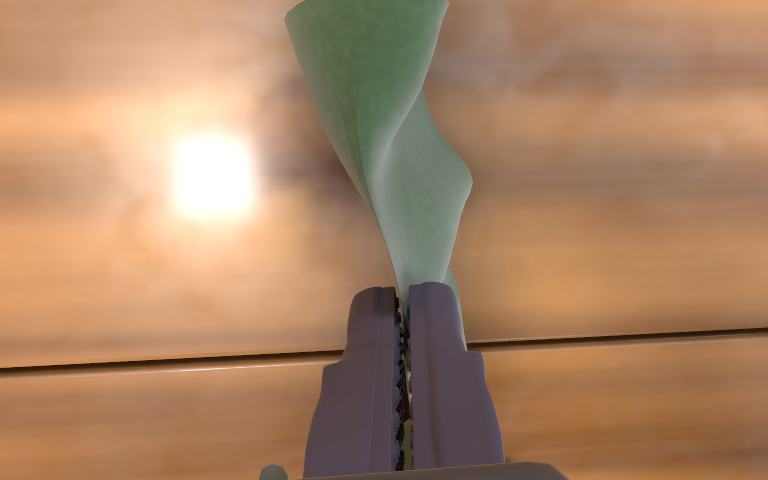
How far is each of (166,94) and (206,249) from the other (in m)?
0.052

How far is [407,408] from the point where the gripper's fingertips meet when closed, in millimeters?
92

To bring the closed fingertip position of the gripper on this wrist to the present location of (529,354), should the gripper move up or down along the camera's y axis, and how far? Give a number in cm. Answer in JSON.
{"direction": "down", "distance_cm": 2.4}

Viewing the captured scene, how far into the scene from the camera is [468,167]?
22.0 cm

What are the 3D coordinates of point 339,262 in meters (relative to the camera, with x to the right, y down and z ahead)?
(-0.015, 0.008, 0.226)

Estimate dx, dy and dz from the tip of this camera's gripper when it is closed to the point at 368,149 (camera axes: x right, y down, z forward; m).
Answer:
(-0.009, -0.039, -0.026)

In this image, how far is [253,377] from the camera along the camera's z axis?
237mm

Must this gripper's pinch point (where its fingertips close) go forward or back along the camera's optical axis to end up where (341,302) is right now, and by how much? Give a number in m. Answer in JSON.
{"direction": "forward", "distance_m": 0.064}

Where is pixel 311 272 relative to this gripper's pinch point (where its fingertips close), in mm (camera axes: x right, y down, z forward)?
(-31, -8, 59)

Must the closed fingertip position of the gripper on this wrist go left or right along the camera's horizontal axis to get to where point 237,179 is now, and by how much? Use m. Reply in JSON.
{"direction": "left", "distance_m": 0.054}

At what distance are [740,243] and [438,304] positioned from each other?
0.150 m

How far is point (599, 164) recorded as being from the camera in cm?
22.5

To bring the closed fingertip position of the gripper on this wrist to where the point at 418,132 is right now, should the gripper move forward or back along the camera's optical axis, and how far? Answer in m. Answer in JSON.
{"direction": "forward", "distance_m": 0.032}

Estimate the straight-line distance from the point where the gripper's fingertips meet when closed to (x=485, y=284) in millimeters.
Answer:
74

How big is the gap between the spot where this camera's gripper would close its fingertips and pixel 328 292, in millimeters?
67

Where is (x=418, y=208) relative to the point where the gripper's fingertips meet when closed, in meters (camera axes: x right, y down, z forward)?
(0.004, -0.028, 0.008)

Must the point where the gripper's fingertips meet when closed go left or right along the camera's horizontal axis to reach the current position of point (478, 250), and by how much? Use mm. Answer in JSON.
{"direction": "right", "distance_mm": 28}

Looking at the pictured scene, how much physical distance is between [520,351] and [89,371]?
0.514 feet

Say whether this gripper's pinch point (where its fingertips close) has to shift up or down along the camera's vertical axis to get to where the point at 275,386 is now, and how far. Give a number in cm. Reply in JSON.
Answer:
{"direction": "down", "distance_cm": 3.5}

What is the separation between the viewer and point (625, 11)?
0.687 ft
